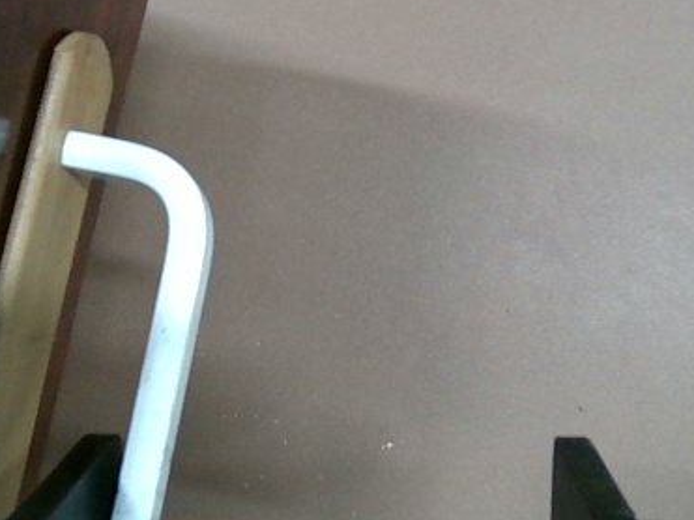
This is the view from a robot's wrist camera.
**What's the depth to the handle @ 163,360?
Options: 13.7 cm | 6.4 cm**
13.7 cm

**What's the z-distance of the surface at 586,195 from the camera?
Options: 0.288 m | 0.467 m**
0.288 m

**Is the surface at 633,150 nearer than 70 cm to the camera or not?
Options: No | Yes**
Yes

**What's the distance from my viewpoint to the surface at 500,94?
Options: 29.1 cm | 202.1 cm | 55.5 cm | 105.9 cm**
29.1 cm

